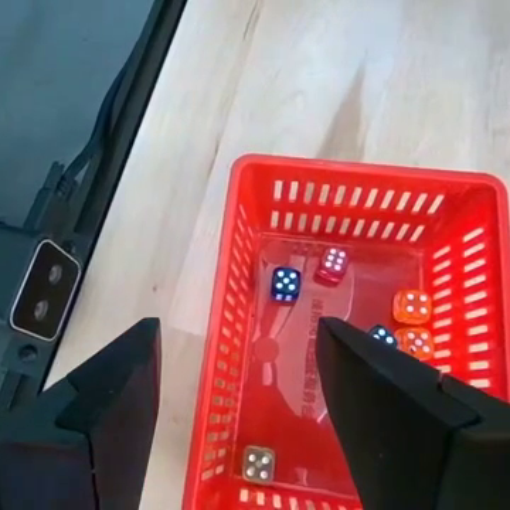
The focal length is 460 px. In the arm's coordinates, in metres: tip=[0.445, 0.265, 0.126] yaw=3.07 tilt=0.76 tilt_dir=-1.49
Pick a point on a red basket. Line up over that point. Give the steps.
Red basket: pixel (489, 284)
Spot straight below the gripper: (261, 388)
Error right in the image ≈ 0.094 m
Error up in the image ≈ 0.035 m
Image right, in the arm's axes = (cos(yaw), sin(yaw)) = (cos(3.07), sin(3.07)) = (-0.997, 0.072)
Image up, in the arm's axes = (-sin(yaw), cos(yaw)) = (-0.072, -0.997)
Move = error right × image right + error up × image up = 0.094 × (-0.997, 0.072) + 0.035 × (-0.072, -0.997) = (-0.096, -0.028) m
Target = tip + move = (0.445, 0.265) + (-0.096, -0.028) = (0.349, 0.237) m
Length of the move = √((-0.096)² + (-0.028)²) = 0.100 m
Already lined up (within 0.02 m)? 0.100 ≥ 0.02, so no
